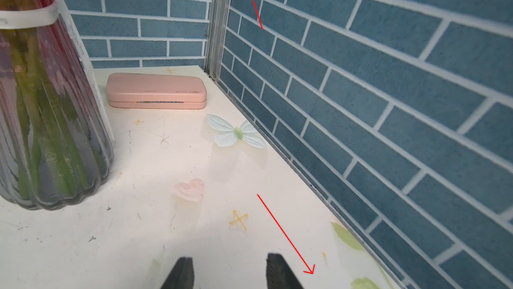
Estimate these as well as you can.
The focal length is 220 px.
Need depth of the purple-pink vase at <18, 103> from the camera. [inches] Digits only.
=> 6.4
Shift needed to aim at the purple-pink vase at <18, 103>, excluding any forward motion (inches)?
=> left by 6.0 / up by 1.4
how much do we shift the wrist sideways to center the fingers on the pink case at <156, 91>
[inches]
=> left by 4.7
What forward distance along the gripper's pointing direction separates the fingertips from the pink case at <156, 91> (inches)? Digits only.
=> 12.3
